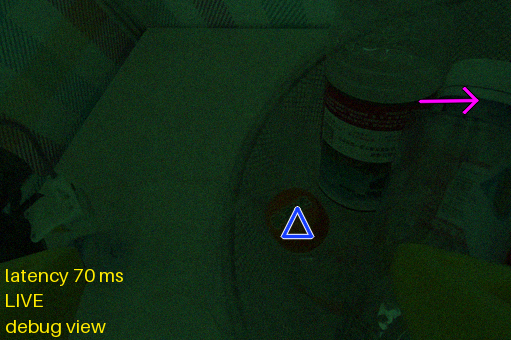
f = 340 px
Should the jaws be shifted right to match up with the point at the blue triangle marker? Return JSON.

{"result": true}

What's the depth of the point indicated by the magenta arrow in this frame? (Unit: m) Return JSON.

{"result_m": 0.148}

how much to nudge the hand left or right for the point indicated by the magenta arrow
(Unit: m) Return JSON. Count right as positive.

{"right_m": 0.107}

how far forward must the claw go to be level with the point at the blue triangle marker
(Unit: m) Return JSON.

{"result_m": 0.064}

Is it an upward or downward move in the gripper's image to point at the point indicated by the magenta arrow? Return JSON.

{"result": "up"}

